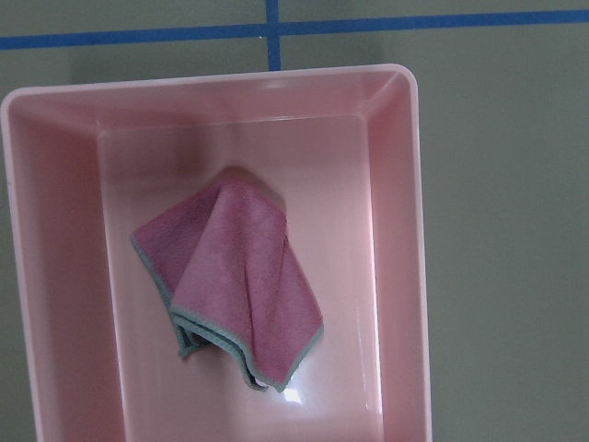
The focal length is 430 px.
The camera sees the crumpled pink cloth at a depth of 30.8 centimetres.
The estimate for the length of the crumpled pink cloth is 17.5 centimetres.
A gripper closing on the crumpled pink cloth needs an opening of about 11.0 centimetres.
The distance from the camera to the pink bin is 29.8 centimetres.
